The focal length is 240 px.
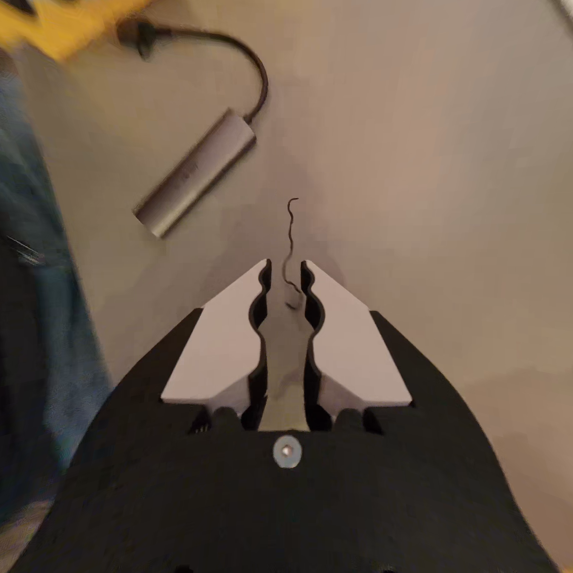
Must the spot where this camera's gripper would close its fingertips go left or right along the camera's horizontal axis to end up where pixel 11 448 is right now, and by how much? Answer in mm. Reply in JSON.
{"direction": "left", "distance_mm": 230}

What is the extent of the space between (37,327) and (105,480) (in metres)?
0.256

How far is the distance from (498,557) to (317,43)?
0.274 m

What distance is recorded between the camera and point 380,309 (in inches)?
6.72

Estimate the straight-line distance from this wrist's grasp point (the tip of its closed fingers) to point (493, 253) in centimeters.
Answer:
13.8

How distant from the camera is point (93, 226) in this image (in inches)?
8.25

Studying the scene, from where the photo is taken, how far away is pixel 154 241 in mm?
200

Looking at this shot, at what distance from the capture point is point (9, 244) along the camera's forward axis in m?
0.225

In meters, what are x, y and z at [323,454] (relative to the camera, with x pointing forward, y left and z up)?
(0.049, -0.008, -0.034)

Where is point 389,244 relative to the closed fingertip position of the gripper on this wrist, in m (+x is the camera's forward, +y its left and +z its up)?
(0.019, -0.073, 0.015)

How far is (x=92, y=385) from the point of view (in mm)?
230

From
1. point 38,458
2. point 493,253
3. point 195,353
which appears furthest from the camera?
point 38,458

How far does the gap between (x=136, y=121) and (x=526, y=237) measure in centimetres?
31.3

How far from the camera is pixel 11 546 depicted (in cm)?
24.2

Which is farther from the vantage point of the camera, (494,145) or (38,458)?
(38,458)

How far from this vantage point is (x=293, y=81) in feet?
0.617

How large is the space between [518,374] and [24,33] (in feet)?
1.500

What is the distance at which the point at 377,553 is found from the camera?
38mm

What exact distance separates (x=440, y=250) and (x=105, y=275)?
0.264 m

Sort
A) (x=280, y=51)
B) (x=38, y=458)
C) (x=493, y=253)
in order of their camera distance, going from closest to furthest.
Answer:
1. (x=493, y=253)
2. (x=280, y=51)
3. (x=38, y=458)

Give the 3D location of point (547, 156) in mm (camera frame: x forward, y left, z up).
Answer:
(157, -171, 85)

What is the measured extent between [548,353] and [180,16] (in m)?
0.382

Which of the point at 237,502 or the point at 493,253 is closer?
the point at 237,502

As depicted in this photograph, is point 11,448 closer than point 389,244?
No

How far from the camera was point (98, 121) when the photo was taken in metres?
0.215

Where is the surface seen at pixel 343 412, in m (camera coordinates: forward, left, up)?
(0.060, -0.014, -0.031)

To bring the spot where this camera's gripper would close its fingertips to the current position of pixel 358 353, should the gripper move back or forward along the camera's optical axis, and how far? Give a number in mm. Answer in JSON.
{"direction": "back", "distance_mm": 76}
